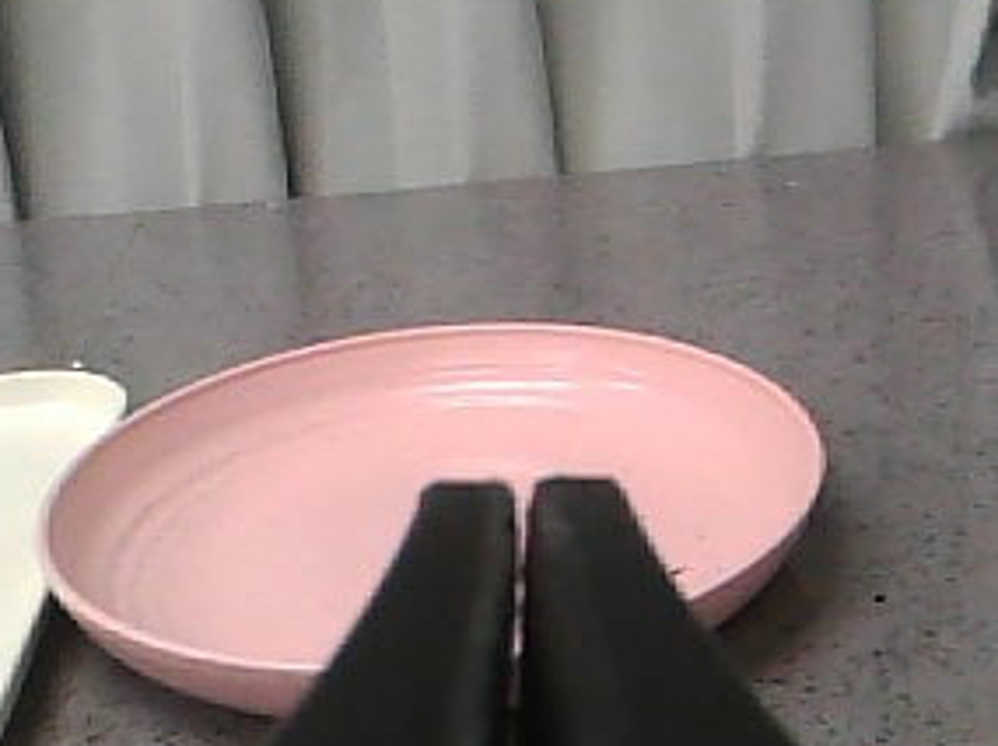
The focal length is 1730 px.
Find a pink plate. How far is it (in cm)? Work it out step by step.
Pixel: (225, 534)
Opposite edges: (52, 581), (809, 422)
Apparent span = √((809 - 52)² + (581 - 422)²) = 774 px
Real span ≈ 19.3 cm
Distance = focal length × real span / apparent span = 1730 × 19.3 / 774 = 43.1 cm
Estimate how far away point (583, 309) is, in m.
0.634
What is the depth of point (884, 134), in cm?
83.5
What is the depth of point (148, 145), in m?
0.822
